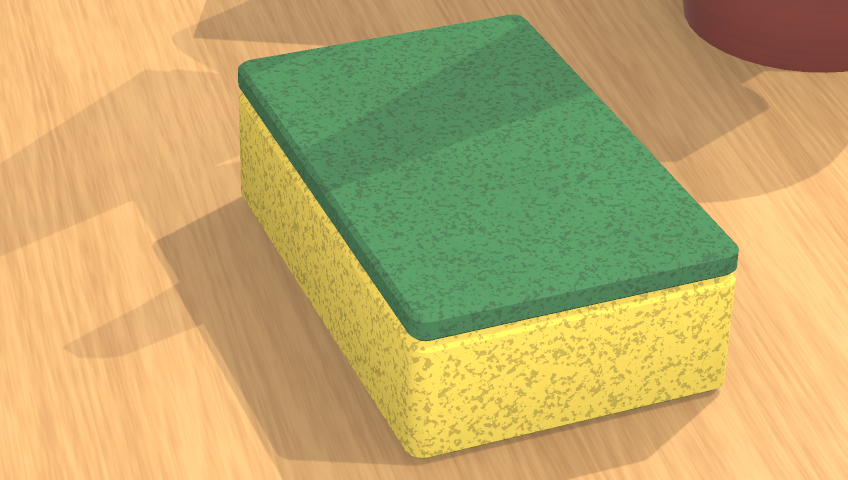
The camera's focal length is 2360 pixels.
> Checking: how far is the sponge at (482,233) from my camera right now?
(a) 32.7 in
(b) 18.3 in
b
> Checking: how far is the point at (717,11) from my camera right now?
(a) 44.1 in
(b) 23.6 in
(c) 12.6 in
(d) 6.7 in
b
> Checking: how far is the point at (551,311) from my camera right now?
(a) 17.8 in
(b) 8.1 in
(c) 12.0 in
a
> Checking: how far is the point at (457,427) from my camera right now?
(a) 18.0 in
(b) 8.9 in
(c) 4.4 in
a
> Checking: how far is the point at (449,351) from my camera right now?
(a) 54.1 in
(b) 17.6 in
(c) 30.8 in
b
